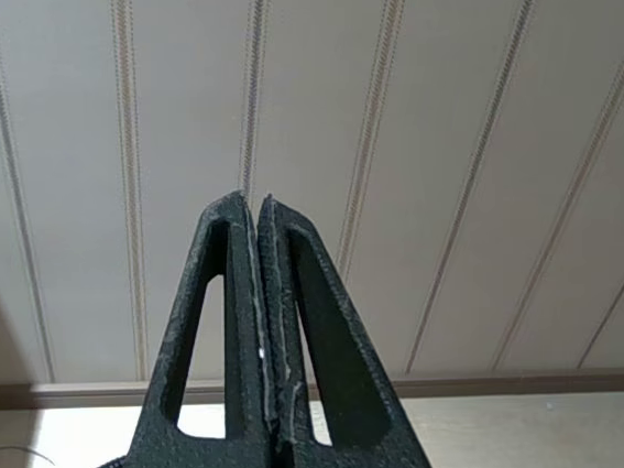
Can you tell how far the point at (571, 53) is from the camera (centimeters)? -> roughly 64.9cm
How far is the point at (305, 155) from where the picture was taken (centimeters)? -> roughly 70.0cm
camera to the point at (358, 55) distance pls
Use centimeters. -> roughly 63.6cm
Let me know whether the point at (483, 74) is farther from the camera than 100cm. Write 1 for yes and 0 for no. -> 0
